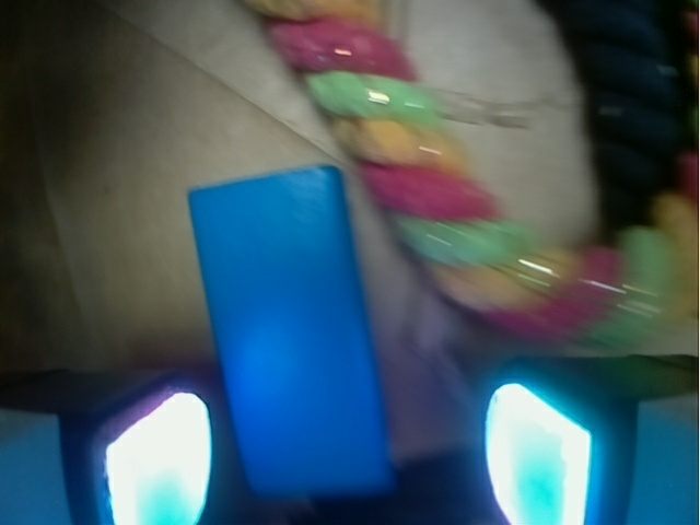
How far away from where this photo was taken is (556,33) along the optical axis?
0.076 m

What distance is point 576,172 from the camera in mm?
80

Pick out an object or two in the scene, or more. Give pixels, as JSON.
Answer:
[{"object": "blue block", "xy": [293, 328]}, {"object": "multicoloured rope", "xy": [439, 208]}]
